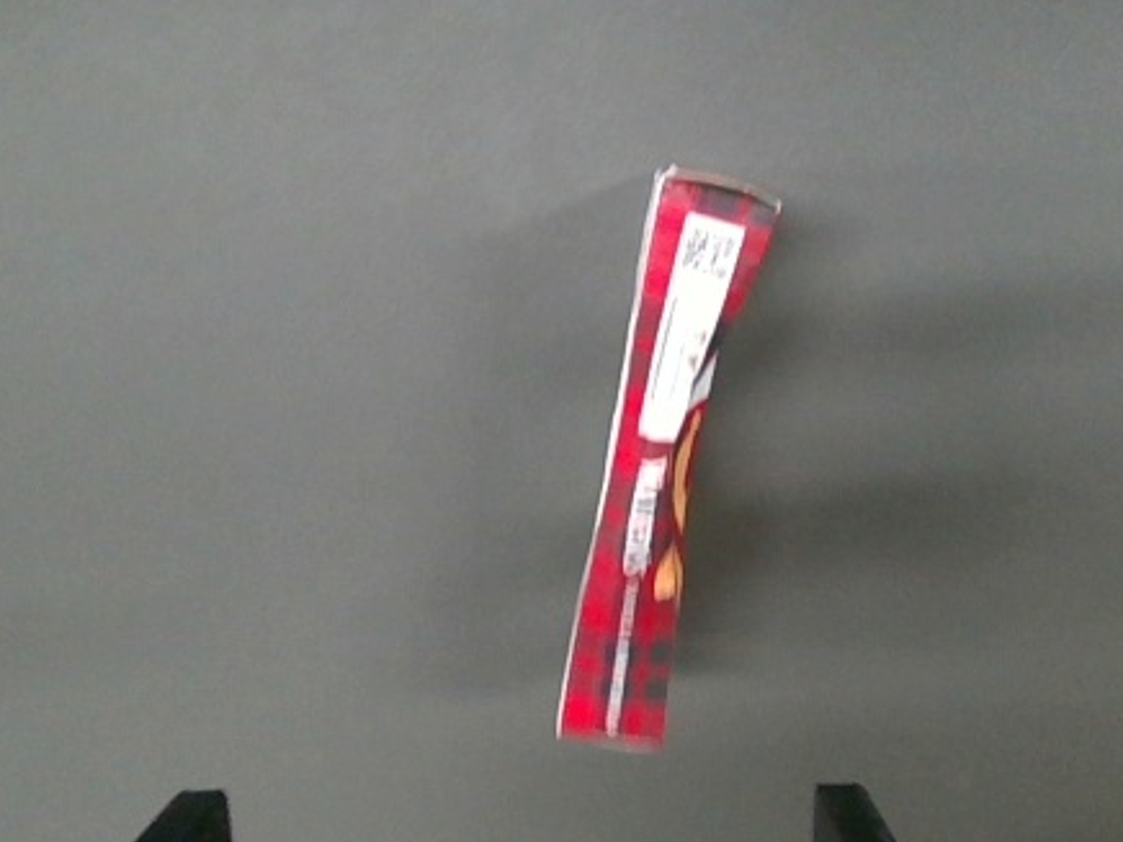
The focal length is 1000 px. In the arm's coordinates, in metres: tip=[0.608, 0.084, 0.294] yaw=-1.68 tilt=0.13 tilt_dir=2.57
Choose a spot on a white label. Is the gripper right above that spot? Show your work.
White label: pixel (712, 243)
Spot straight below the gripper: (597, 405)
Offset right in the picture ~ 0.042 m
Offset up in the picture ~ 0.077 m
Picture right, in the arm's axes = (cos(yaw), sin(yaw)) = (cos(-1.68), sin(-1.68)) = (-0.109, -0.994)
Picture up, in the arm's axes = (-sin(yaw), cos(yaw)) = (0.994, -0.109)
Move = offset right * picture right + offset up * picture up = 0.042 * (-0.109, -0.994) + 0.077 * (0.994, -0.109) = (0.072, -0.050) m
Target = tip + move = (0.608, 0.084) + (0.072, -0.050) = (0.680, 0.034) m
Length of the move = sqrt(0.072**2 + (-0.050)**2) = 0.088 m
Lined up (within 0.02 m)? 0.088 >= 0.02, so no
